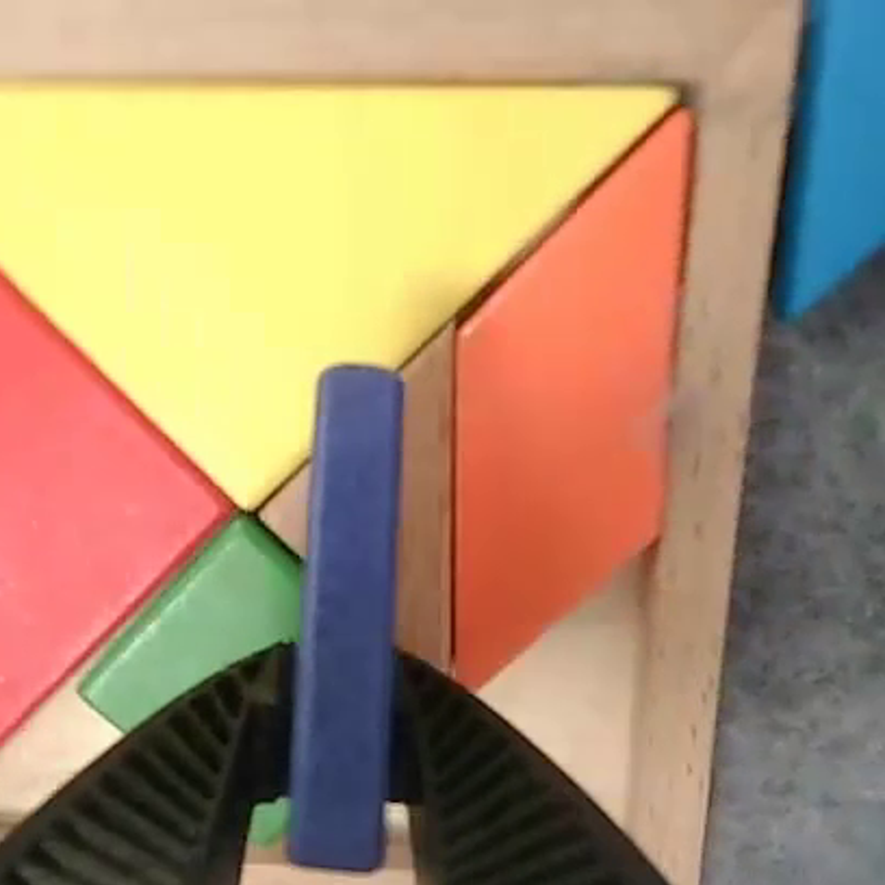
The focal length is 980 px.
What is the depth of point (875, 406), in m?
0.129
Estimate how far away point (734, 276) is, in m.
0.116
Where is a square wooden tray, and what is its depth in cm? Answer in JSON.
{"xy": [749, 350], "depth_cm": 11.8}
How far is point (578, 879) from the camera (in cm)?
8.8
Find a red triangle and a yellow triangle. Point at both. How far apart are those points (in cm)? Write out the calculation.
Red triangle: at (1, 521), depth ≈ 13.6 cm
Yellow triangle: at (261, 239), depth ≈ 12.1 cm
Offset across the image ≈ 5.1 cm
Depth offset = 13.6 - 12.1 = 1.5 cm
Straight-line distance = √(offset across the image² + depth offset²) = √(5.1² + 1.5²) = 5.3 cm
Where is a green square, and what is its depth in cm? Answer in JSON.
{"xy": [185, 630], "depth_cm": 13.6}
